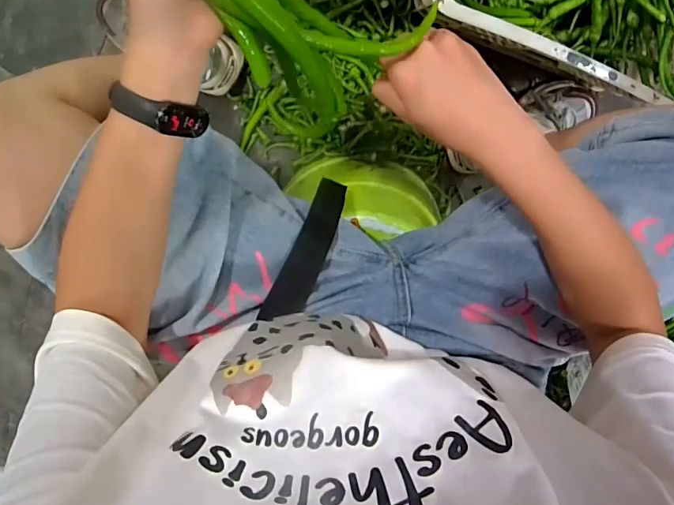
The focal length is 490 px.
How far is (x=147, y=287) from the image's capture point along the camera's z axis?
32.8 cm

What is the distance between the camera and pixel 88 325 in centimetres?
28.9

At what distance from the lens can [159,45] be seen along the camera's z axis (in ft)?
0.833

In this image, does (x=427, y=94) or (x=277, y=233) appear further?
(x=277, y=233)

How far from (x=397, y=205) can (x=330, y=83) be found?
11.72 inches

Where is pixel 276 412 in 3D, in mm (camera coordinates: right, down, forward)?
(-35, 97, 280)

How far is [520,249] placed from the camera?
1.374 feet

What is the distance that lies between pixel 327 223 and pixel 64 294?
257mm

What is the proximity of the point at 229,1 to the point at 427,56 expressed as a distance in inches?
5.39

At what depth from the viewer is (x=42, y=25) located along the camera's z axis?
675 millimetres

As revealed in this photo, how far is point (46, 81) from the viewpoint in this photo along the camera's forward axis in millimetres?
341

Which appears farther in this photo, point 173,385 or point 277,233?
point 277,233

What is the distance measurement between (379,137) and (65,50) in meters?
0.558

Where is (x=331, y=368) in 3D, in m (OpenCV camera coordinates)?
(-0.002, 0.071, 0.289)

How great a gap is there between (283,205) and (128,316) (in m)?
0.196

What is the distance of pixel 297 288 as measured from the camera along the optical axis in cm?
42.2

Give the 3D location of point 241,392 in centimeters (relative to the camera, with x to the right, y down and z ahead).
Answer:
(-5.7, 8.7, 28.8)

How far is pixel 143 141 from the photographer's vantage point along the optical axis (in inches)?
10.99

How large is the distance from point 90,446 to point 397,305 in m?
0.267

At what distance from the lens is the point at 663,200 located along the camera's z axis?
0.344 metres
